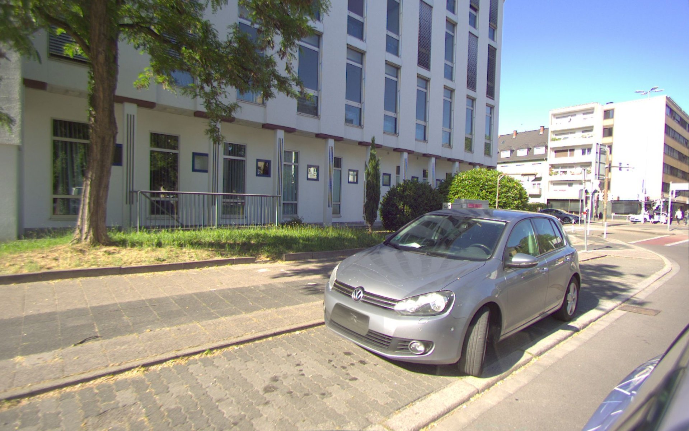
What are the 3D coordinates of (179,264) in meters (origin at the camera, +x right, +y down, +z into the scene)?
(-2.96, 0.95, 6.57)

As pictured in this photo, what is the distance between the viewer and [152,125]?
11325mm

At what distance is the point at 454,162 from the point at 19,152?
62.0 feet

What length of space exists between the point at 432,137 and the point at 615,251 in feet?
30.9

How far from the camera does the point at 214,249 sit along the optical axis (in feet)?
25.3

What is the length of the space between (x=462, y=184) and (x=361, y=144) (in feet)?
18.2

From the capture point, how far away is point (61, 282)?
5.24m

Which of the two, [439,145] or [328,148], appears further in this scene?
[439,145]

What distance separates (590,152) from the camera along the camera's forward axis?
192 feet

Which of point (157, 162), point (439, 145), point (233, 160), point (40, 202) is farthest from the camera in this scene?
point (439, 145)

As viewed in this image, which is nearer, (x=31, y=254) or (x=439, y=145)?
(x=31, y=254)

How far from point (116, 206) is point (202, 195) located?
2.59m

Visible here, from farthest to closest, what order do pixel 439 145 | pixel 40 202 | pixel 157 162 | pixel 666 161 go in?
pixel 666 161, pixel 439 145, pixel 157 162, pixel 40 202

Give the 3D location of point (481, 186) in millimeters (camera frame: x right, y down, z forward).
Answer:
(6981, -1186, 17559)

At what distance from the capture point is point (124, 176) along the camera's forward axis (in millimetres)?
9818

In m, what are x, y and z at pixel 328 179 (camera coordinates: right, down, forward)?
(-0.47, -1.27, 14.50)

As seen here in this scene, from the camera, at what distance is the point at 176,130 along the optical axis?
38.7ft

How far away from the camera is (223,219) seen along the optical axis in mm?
12864

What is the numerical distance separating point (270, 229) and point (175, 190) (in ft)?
8.94

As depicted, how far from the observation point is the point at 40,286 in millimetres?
5029

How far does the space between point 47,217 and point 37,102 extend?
9.67 ft

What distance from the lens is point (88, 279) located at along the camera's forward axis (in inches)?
216

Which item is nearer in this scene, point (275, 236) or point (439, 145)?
point (275, 236)
